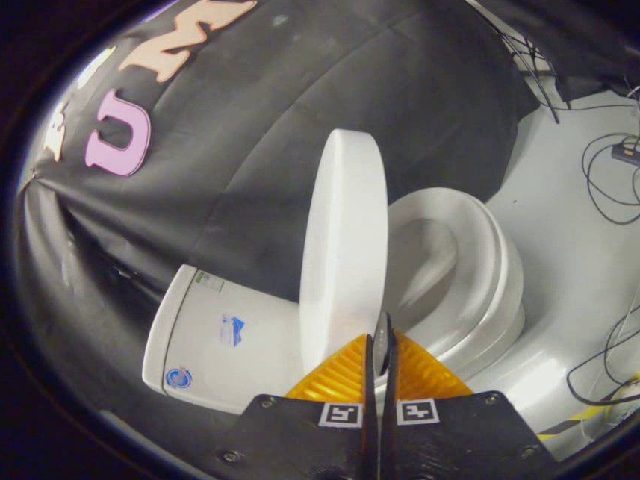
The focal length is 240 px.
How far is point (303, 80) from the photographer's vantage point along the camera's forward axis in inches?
19.57

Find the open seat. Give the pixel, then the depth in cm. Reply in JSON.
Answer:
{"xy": [485, 265], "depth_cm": 22.5}

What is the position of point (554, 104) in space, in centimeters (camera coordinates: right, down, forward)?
(83.2, -63.2, 45.4)

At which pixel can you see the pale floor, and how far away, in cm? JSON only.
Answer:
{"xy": [567, 265], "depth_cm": 32.3}

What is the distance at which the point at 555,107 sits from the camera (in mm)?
451

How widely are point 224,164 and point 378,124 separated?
436 millimetres

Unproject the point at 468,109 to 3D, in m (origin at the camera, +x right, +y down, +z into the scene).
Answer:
(0.389, -0.438, 0.505)

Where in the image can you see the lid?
[343,242]

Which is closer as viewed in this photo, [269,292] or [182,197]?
[182,197]

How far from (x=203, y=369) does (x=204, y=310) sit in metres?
0.146

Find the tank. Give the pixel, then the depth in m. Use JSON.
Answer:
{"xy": [223, 340], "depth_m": 0.413}

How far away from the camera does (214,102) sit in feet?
1.725

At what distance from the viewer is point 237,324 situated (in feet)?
1.520

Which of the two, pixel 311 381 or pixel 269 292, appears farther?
pixel 269 292

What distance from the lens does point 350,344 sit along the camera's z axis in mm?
123

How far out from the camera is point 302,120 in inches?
22.09

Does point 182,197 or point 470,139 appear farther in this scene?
point 182,197

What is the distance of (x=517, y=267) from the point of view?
0.735ft

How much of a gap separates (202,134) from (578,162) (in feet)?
3.492

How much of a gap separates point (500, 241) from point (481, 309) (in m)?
0.093

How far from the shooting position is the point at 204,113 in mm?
541
